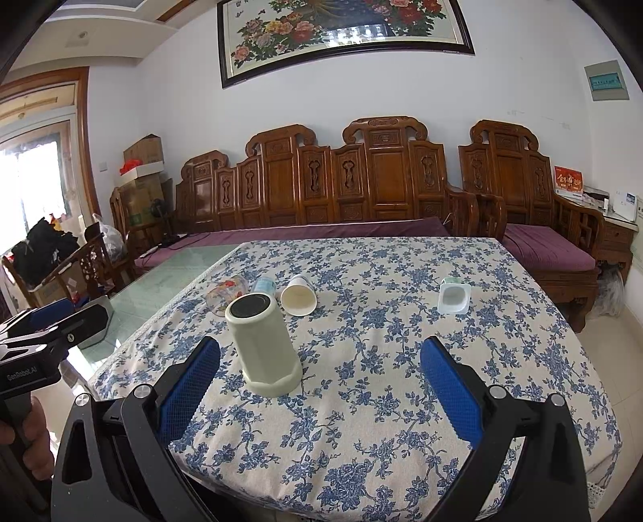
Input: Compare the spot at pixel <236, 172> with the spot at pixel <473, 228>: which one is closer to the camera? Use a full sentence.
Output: Comparing how far the spot at pixel <236, 172> and the spot at pixel <473, 228> are from the camera, the nearer is the spot at pixel <473, 228>.
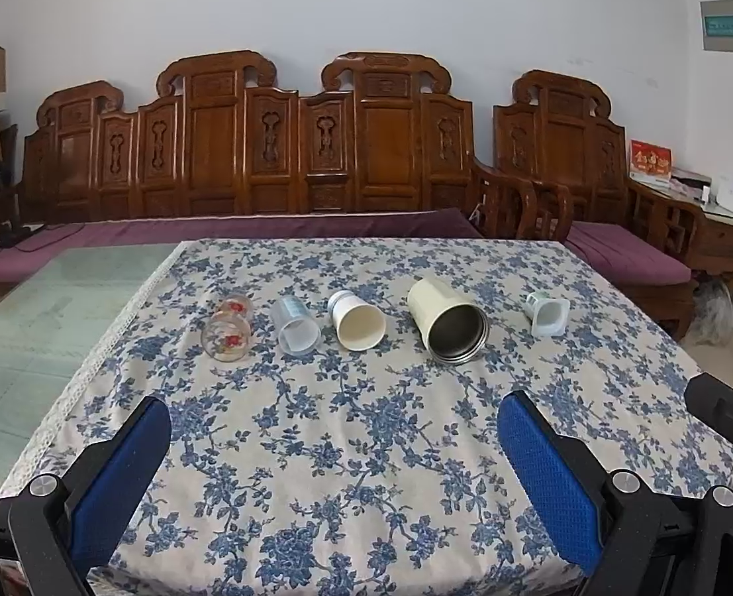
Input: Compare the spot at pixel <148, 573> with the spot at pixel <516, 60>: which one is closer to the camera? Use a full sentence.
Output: Comparing how far the spot at pixel <148, 573> and the spot at pixel <516, 60> are from the camera, the nearer is the spot at pixel <148, 573>.
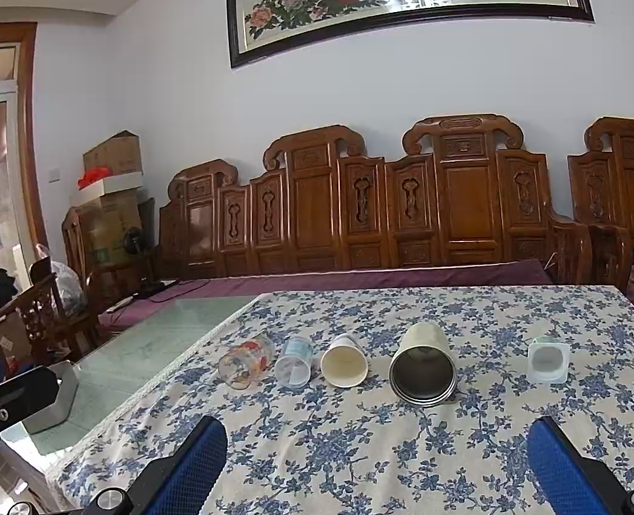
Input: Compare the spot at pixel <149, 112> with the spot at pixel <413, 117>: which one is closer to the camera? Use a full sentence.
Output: Comparing how far the spot at pixel <149, 112> and the spot at pixel <413, 117> are from the camera, the nearer is the spot at pixel <413, 117>.
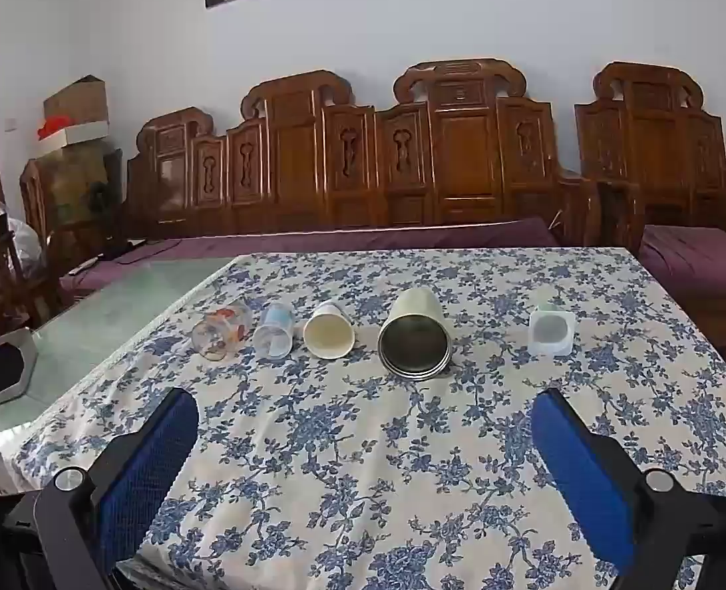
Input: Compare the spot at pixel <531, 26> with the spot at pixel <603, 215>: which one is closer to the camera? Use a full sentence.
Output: Comparing how far the spot at pixel <531, 26> and the spot at pixel <603, 215> are from the camera, the nearer is the spot at pixel <603, 215>.
